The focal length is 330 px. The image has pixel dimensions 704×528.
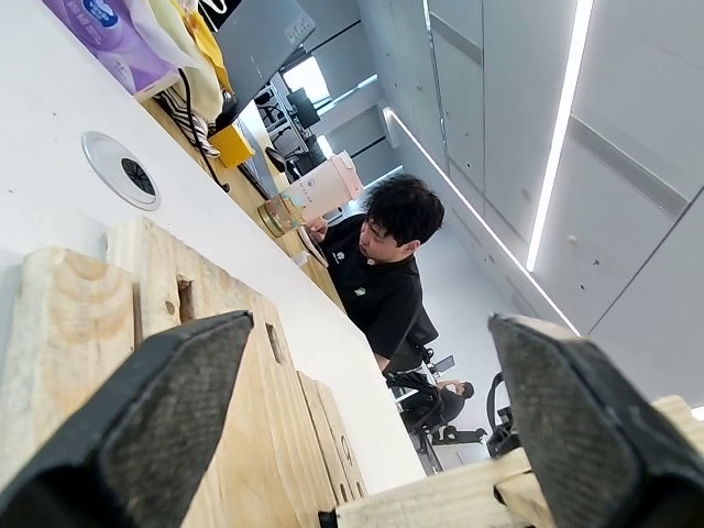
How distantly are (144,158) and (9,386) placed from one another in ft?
0.731

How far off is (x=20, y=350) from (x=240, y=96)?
25.06 inches

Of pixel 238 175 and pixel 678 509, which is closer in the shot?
pixel 678 509

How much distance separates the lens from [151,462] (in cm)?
5.7

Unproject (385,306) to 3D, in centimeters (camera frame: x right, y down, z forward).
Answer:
(6.9, 5.0, 94.4)

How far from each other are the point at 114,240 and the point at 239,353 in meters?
0.139

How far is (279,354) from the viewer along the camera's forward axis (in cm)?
25.3

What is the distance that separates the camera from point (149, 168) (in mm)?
269

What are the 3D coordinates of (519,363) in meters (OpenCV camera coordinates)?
(0.038, 0.018, 0.081)

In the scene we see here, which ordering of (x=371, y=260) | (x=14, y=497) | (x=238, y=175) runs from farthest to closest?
1. (x=371, y=260)
2. (x=238, y=175)
3. (x=14, y=497)

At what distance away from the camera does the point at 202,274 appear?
209 mm

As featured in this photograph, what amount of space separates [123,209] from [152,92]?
210 mm

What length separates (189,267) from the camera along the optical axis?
0.199m

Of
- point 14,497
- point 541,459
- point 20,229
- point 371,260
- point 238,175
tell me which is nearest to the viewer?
point 14,497

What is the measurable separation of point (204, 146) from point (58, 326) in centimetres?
43.4

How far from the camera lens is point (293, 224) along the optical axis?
0.657 m

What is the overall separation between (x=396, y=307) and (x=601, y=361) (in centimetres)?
87.3

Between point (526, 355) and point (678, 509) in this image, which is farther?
point (526, 355)

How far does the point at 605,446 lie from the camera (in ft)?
0.182

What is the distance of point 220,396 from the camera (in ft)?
0.268

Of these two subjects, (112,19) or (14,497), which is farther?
(112,19)

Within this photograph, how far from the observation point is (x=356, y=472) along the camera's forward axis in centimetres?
29.4

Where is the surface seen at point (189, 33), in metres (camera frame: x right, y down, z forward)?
(-0.198, -0.295, 0.384)
